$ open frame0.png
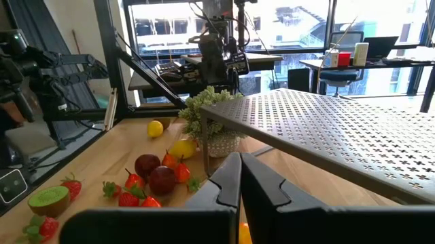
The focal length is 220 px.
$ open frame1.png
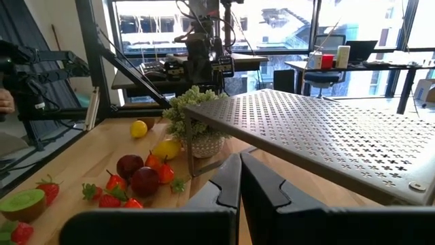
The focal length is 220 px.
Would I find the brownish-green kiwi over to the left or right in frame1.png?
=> left
